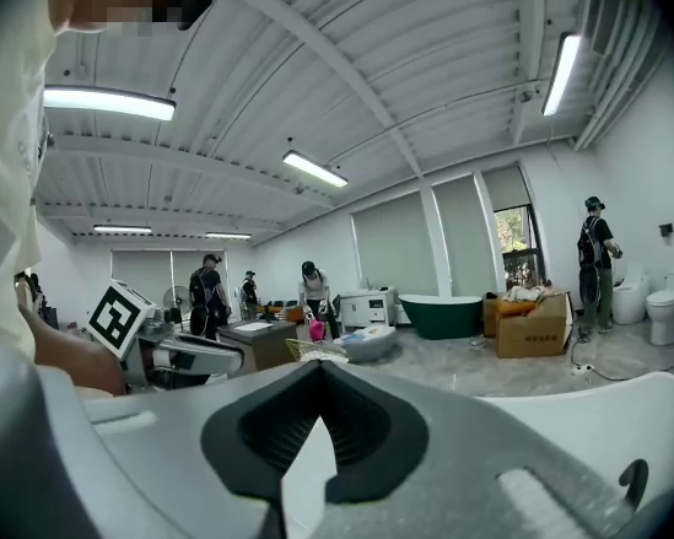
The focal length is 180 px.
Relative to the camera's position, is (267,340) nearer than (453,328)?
Yes

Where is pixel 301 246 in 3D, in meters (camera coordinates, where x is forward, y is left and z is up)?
(4.579, 0.887, 0.590)

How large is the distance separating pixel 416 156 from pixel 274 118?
216.6 centimetres

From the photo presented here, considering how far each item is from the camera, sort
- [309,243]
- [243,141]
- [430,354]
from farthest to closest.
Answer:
[309,243], [430,354], [243,141]

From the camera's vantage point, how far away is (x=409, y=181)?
3.17 m

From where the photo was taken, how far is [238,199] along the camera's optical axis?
3080 millimetres

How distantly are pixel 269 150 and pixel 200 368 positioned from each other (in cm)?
256.8

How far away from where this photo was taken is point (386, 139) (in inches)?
85.72

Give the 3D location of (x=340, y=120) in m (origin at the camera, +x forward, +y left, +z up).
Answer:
(1.761, -0.070, 1.644)

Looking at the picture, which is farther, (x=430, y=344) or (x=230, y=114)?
(x=430, y=344)

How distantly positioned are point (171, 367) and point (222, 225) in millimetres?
4360

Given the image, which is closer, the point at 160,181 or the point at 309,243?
the point at 160,181

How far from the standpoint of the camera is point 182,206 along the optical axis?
8.954 feet

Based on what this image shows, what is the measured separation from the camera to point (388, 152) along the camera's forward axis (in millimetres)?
2477

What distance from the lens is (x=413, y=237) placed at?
325.3 centimetres

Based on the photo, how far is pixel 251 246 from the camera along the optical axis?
18.159ft

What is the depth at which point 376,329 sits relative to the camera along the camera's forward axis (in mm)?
2502

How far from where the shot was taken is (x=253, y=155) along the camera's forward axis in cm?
203.5

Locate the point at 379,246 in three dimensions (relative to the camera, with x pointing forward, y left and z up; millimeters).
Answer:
(3595, -840, 455)

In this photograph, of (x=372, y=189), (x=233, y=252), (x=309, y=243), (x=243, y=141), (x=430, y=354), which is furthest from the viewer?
(x=233, y=252)

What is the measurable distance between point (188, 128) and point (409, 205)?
135.65 inches

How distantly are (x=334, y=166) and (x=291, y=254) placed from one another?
8.826 feet

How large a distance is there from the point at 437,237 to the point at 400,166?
134.4 cm
